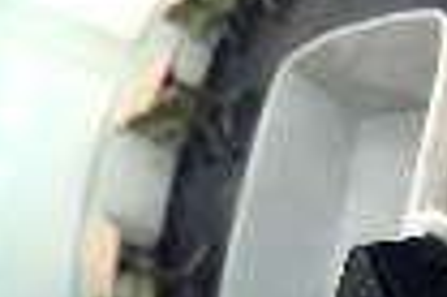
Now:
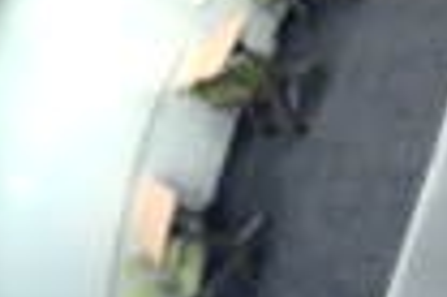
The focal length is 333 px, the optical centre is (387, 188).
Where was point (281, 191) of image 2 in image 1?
[223, 217]
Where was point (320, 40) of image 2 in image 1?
[250, 66]
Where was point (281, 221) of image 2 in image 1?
[225, 247]
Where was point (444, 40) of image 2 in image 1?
hidden
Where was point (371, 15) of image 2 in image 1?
[296, 36]
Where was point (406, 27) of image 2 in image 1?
hidden
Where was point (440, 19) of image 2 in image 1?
hidden
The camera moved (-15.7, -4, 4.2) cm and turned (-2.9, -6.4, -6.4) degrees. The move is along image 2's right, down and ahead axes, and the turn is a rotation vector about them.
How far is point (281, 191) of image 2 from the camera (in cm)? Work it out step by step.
Match in image 1: (223, 217)
Lens distortion: too large to triangulate
Depth ≈ 207.3 cm
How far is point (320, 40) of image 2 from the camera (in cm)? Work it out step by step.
Match in image 1: (250, 66)
Lens distortion: too large to triangulate
Depth ≈ 236.8 cm
